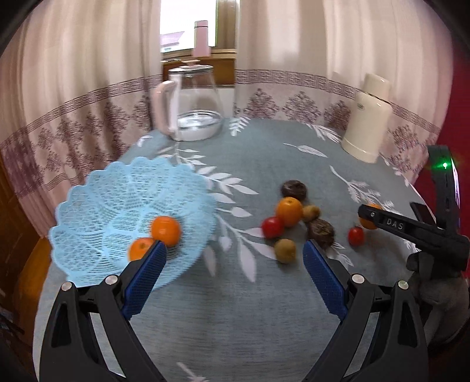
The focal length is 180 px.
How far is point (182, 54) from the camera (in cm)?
56.3
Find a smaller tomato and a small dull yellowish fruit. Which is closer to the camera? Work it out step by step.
Smaller tomato: at (271, 226), depth: about 21.2 cm
Small dull yellowish fruit: at (284, 248), depth: about 18.7 cm
Depths: 18.7 < 21.2
Closer to the camera: small dull yellowish fruit
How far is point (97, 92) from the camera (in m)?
0.46
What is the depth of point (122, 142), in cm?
61.1
